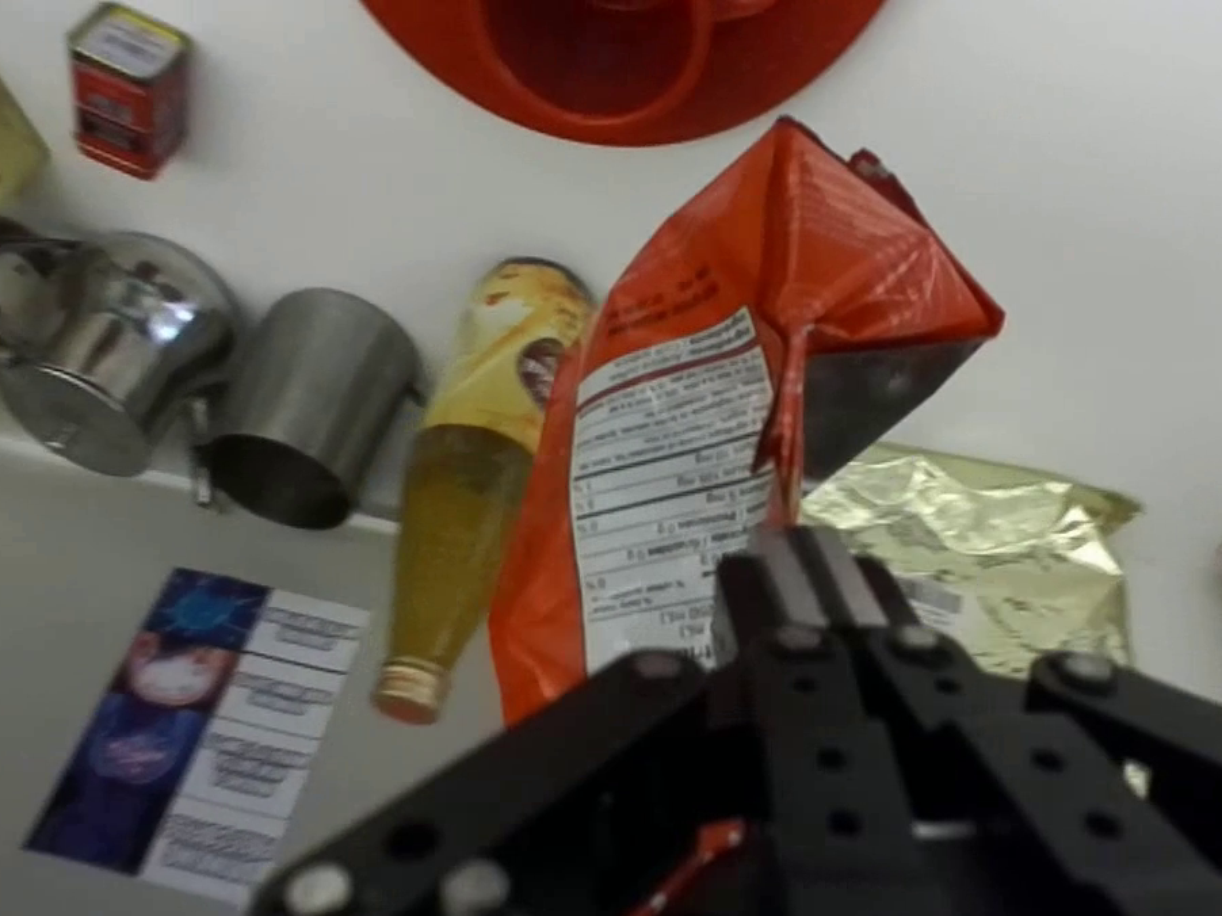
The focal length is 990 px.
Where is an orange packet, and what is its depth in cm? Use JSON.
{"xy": [676, 367], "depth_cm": 20.3}
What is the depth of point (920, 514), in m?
0.62
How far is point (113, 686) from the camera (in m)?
0.59
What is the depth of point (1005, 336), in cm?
55.5
